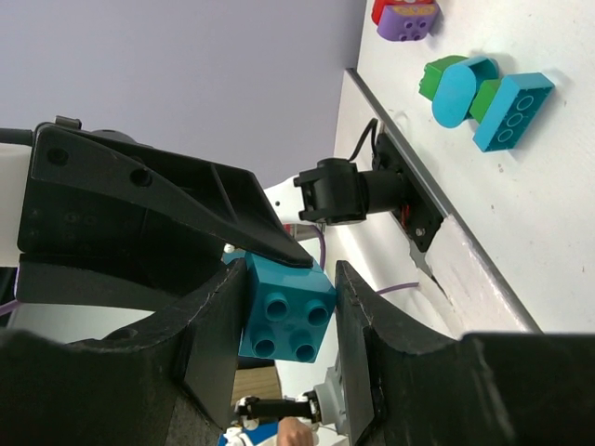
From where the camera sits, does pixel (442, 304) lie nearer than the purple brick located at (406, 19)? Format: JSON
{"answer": false}
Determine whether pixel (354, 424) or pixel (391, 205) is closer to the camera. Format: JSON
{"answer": "pixel (354, 424)"}
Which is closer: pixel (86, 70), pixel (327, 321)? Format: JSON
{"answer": "pixel (327, 321)"}
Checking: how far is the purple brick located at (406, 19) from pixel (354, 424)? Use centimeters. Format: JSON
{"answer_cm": 41.5}
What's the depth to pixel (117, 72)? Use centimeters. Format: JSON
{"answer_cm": 61.9}
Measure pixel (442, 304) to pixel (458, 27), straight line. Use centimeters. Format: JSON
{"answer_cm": 33.0}
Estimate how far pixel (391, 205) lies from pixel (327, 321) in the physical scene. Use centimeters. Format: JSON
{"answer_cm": 40.2}
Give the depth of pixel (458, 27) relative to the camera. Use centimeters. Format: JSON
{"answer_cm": 37.1}
